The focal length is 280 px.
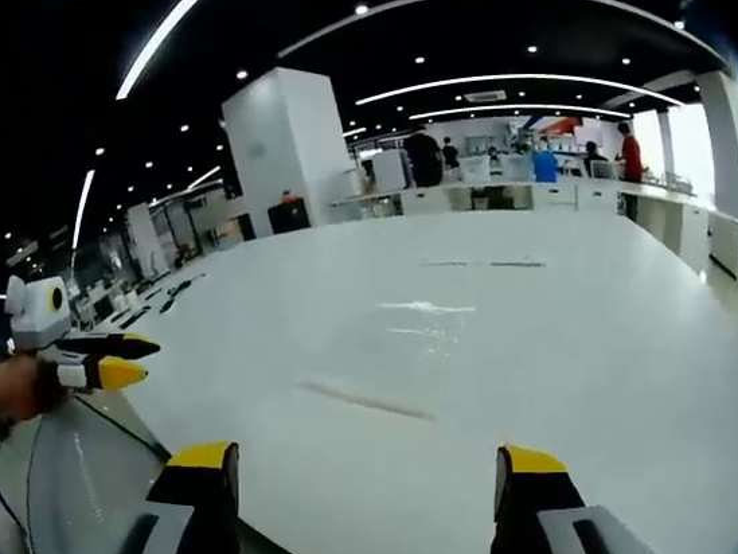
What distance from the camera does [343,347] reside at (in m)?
0.39

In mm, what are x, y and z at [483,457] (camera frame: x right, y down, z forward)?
(96, 146, 186)

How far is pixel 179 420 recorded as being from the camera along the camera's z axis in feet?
0.95

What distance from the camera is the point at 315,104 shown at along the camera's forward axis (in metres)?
3.03

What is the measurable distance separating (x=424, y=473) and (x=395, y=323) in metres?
0.25

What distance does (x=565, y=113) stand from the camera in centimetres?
489.0

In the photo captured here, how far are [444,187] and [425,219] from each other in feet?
5.00

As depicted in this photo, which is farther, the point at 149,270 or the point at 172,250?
the point at 172,250

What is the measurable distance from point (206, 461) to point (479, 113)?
7516 mm

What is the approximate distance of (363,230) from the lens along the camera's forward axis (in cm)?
111.3

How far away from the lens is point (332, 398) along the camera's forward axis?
0.30 m

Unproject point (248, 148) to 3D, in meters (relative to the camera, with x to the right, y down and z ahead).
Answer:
(-1.471, -1.636, 3.049)

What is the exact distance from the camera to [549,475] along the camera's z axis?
0.06 meters

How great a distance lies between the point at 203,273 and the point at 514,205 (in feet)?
16.83

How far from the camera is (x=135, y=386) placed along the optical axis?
38.4 cm

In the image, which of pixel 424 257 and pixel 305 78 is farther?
pixel 305 78

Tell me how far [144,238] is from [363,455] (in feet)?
22.52

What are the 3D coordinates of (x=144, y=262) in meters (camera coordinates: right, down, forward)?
(-4.878, -0.487, 4.798)

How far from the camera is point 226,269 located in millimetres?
1102

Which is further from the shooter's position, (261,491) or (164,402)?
(164,402)

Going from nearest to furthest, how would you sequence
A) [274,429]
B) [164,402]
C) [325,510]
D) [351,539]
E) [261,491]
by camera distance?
[351,539]
[325,510]
[261,491]
[274,429]
[164,402]

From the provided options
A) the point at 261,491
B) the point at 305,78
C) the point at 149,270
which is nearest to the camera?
the point at 261,491

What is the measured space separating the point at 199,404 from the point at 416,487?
31.2 centimetres
